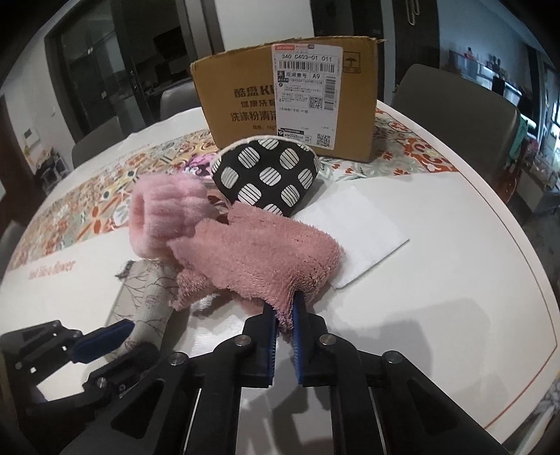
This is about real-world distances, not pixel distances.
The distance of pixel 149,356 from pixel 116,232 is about 200 mm.
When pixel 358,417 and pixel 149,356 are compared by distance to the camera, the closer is pixel 358,417.
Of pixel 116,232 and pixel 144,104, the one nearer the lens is pixel 116,232.
